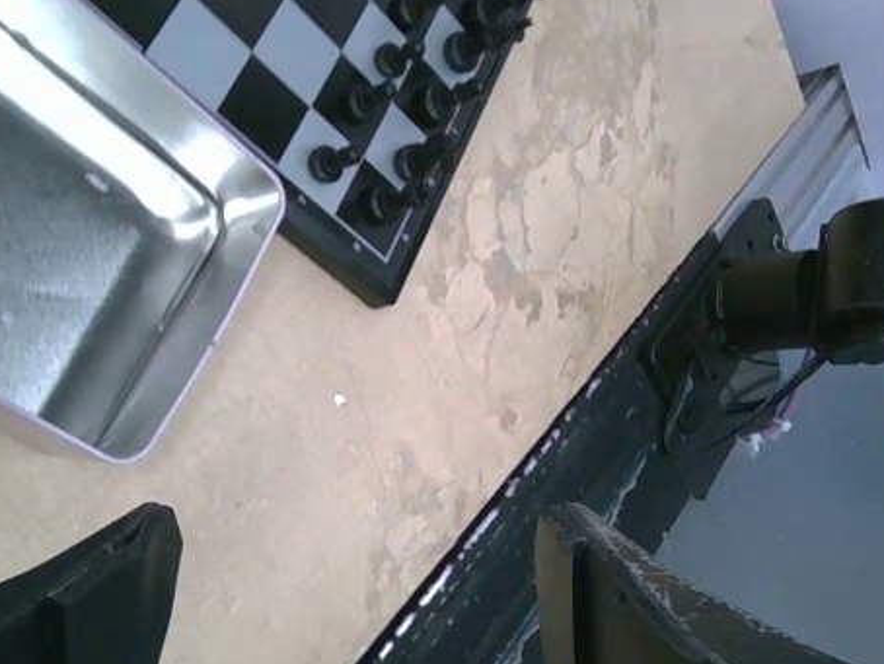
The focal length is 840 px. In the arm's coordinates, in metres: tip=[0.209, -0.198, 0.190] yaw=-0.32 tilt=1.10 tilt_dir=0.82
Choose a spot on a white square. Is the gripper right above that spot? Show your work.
White square: pixel (195, 51)
Spot straight below the gripper: (51, 500)
Gap right in the image: about 0.035 m
Gap up in the image: about 0.165 m
Image right, in the arm's axes = (cos(yaw), sin(yaw)) = (cos(-0.32), sin(-0.32)) = (0.949, -0.315)
Image up, in the arm's axes = (-sin(yaw), cos(yaw)) = (0.315, 0.949)
Move = gap right * image right + gap up * image up = 0.035 * (0.949, -0.315) + 0.165 * (0.315, 0.949) = (0.085, 0.146) m
Target = tip + move = (0.209, -0.198) + (0.085, 0.146) = (0.294, -0.052) m
Distance to move = sqrt(0.085^2 + 0.146^2) = 0.169 m
Lined up (within 0.02 m)? 0.169 >= 0.02, so no
